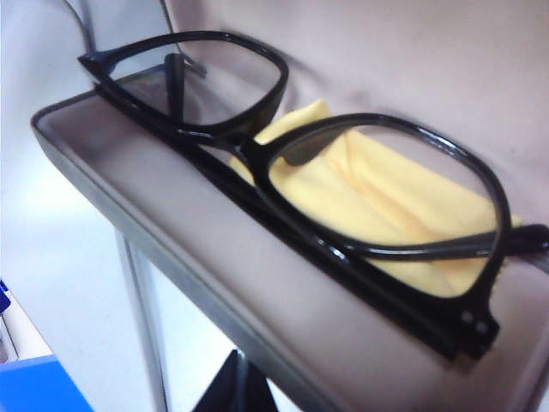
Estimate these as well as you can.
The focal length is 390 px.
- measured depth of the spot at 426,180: 0.106 meters
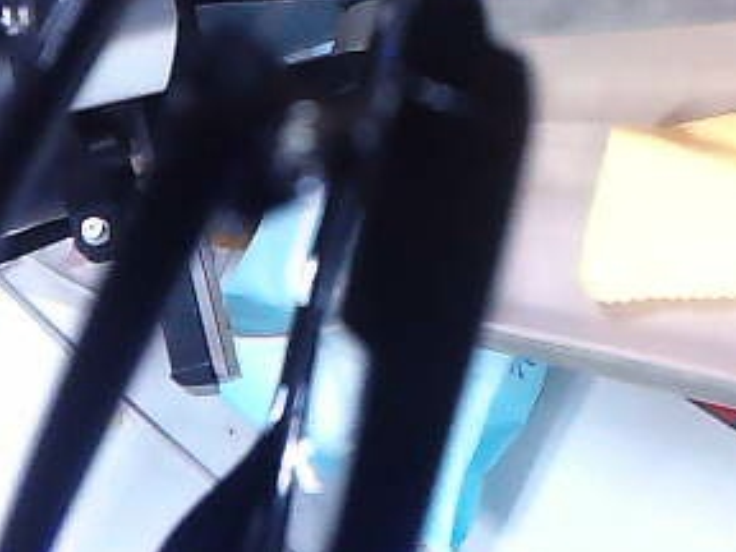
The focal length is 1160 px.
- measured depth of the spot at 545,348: 0.301 meters
